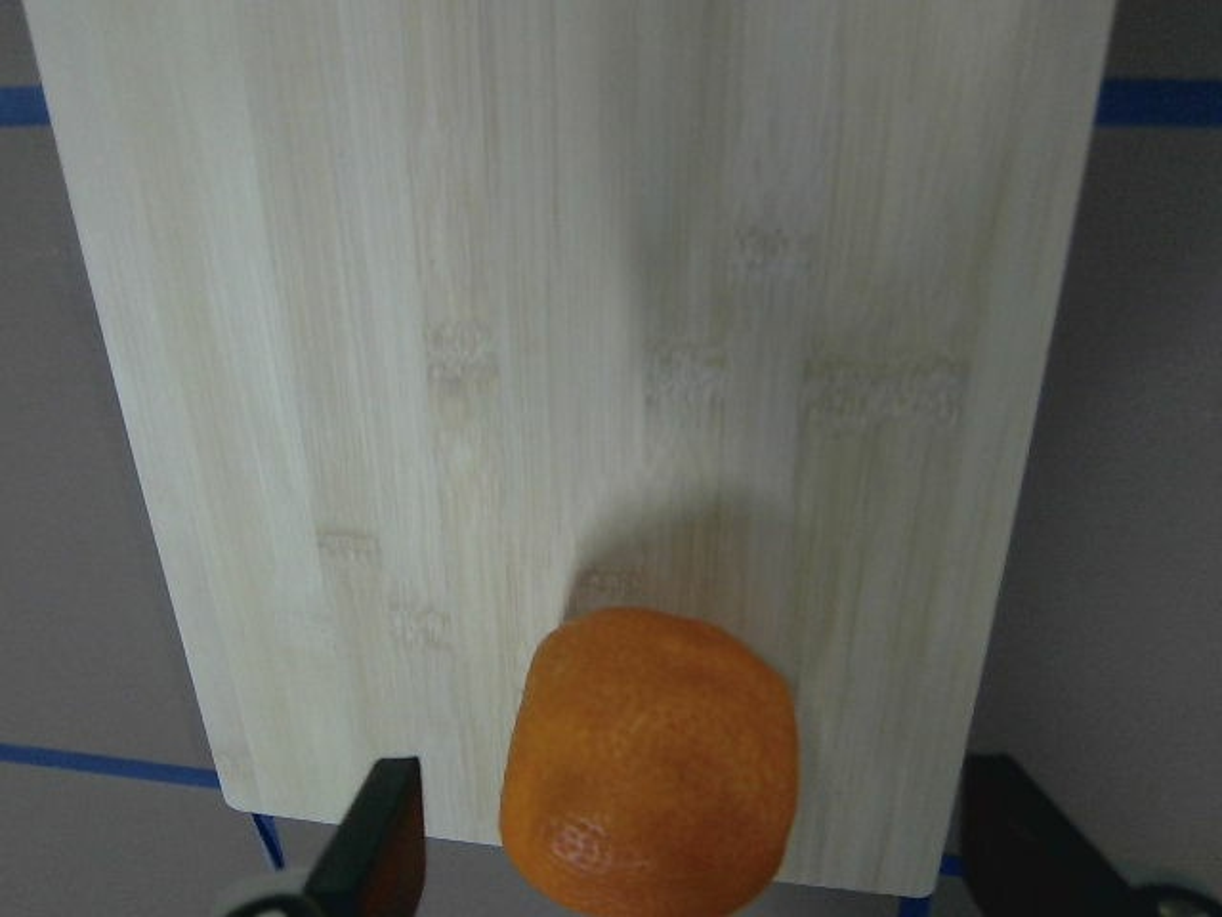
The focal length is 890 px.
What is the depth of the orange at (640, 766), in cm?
21.3
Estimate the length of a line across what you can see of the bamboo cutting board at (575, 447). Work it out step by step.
Actual size: about 23.8 cm
Edge pixels: (132, 447), (1024, 447)
Size in the image = 1024 - 132 = 892 px
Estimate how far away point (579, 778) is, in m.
0.20
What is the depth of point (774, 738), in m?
0.21
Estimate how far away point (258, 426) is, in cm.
24.2
